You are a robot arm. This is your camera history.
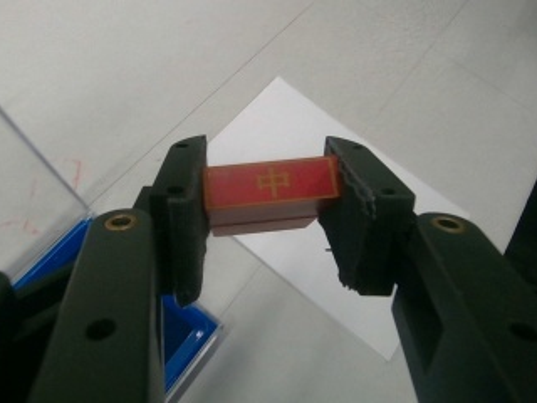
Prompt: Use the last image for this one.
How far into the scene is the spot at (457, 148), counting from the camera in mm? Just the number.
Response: 253

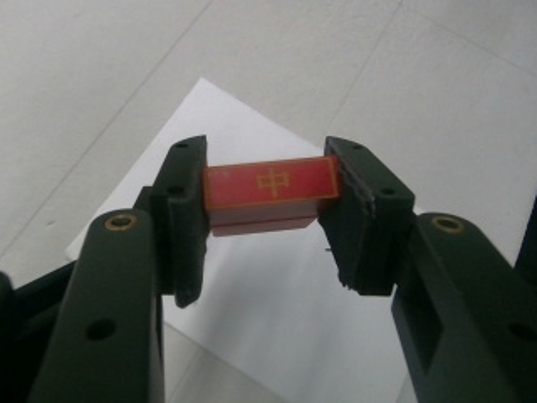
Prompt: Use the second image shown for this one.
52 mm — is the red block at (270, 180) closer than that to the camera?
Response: nope

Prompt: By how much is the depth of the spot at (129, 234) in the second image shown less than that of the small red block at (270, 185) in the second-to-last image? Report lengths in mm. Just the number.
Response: 26

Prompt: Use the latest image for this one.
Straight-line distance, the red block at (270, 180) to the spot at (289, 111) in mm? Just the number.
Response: 99

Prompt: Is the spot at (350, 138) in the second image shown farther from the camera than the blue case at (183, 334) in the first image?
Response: yep

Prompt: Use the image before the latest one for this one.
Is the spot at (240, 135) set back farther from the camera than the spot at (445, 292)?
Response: yep

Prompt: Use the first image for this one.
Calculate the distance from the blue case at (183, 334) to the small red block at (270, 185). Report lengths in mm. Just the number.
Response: 97

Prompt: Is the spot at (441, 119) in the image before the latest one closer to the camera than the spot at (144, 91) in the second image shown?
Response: nope

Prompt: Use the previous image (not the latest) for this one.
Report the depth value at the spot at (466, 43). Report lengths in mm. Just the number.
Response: 299

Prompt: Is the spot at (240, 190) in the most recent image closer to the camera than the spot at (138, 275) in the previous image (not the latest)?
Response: nope

